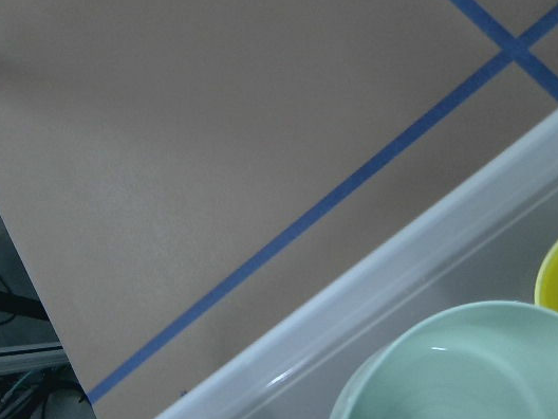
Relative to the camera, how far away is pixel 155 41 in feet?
1.354

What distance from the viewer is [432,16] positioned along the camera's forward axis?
0.322 metres

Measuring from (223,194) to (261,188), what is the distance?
3.1 cm

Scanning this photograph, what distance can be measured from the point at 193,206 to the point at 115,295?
0.096 metres

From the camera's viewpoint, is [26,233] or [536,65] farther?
[26,233]

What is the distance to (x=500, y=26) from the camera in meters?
0.303

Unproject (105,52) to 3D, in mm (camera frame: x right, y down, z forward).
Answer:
(-150, -135, 434)

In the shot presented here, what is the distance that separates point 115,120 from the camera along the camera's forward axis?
16.41 inches

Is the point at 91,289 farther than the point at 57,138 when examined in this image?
No

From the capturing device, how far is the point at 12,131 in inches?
18.31

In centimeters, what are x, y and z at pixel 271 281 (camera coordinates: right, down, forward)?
(-0.5, 5.0, 33.7)

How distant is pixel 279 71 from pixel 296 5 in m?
0.050

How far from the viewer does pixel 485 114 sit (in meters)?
0.298

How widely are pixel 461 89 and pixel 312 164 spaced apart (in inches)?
4.17

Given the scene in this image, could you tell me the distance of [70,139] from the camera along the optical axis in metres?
0.434

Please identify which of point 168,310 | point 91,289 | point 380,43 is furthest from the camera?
point 91,289

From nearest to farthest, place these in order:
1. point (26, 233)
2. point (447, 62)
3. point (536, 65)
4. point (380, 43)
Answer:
point (536, 65)
point (447, 62)
point (380, 43)
point (26, 233)

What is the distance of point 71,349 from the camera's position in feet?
1.305

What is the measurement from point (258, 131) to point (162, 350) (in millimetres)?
176

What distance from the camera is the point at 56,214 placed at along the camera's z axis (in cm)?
42.7

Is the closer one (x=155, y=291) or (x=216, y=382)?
(x=216, y=382)

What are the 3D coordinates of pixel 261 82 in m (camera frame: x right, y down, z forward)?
(-0.013, -0.093, 0.366)

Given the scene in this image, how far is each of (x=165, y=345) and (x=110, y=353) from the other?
0.169 feet
